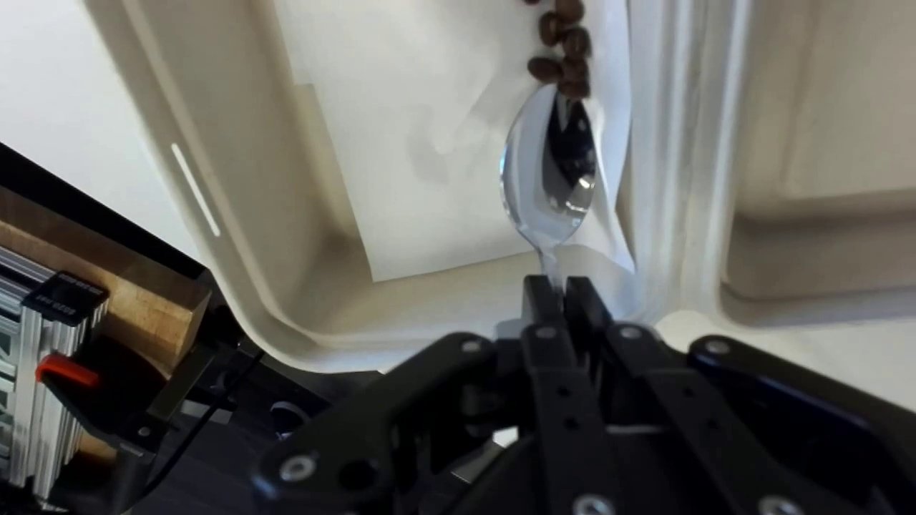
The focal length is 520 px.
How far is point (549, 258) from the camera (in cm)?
18.2
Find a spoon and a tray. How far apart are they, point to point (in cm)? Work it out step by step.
Spoon: at (547, 190), depth ≈ 17.9 cm
Tray: at (408, 297), depth ≈ 22.3 cm
Difference across the image ≈ 6.5 cm
Depth difference = 22.3 - 17.9 = 4.4 cm
Total distance = √(difference across the image² + depth difference²) = √(6.5² + 4.4²) = 7.8 cm
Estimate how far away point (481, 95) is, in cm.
18.6
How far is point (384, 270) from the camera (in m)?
0.233
